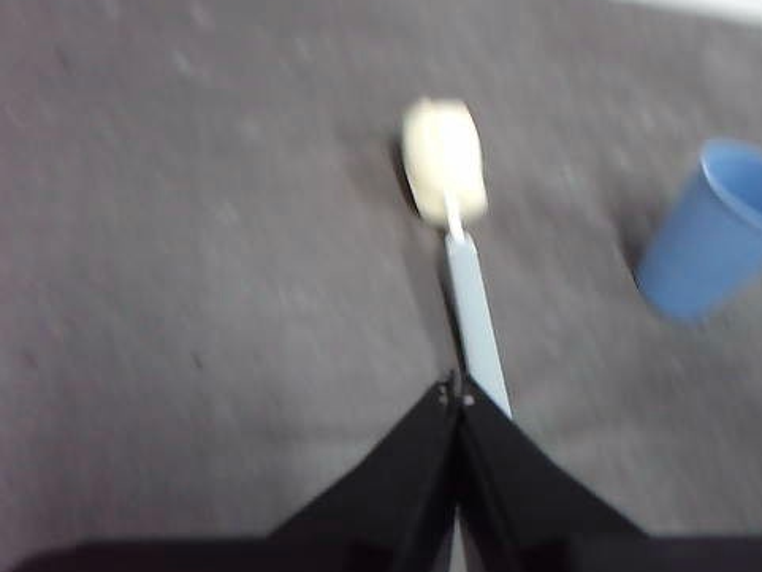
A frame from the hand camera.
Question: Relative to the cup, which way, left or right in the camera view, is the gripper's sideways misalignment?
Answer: left

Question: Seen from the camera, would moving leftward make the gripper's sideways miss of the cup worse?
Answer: yes

